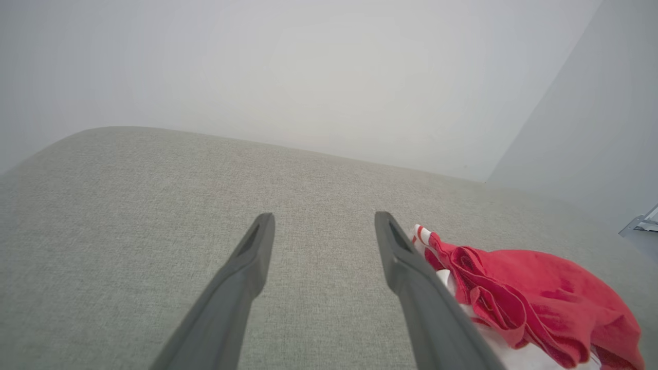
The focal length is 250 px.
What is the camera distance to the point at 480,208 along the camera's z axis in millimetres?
397

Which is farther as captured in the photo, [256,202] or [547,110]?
[547,110]

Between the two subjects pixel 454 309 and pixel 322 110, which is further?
pixel 322 110

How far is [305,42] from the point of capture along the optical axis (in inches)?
21.04

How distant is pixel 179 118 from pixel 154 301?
20.84 inches

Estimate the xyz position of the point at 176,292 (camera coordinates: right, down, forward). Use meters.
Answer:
(-0.118, 0.090, 0.189)

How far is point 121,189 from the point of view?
271 millimetres

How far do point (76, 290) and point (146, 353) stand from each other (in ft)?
0.253

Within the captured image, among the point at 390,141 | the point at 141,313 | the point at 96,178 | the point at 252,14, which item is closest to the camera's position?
the point at 141,313

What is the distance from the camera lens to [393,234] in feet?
0.284

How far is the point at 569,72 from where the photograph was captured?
61.0 centimetres

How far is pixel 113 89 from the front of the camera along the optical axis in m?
0.548

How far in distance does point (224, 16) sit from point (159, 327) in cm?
54.4

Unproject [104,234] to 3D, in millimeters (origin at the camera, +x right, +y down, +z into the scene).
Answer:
(-203, 53, 218)

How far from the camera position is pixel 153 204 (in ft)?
0.850

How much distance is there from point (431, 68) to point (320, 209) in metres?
0.477

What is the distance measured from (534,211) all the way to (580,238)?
3.03 inches

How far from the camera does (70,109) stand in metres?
0.562

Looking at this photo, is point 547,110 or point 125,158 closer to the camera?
point 125,158

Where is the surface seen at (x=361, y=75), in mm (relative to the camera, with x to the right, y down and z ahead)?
(73, -232, 583)

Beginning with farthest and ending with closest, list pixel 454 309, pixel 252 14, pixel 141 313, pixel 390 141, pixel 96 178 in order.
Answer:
pixel 390 141 > pixel 252 14 > pixel 96 178 > pixel 141 313 > pixel 454 309

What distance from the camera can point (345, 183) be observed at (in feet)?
1.209

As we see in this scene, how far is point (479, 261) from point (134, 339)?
0.857ft
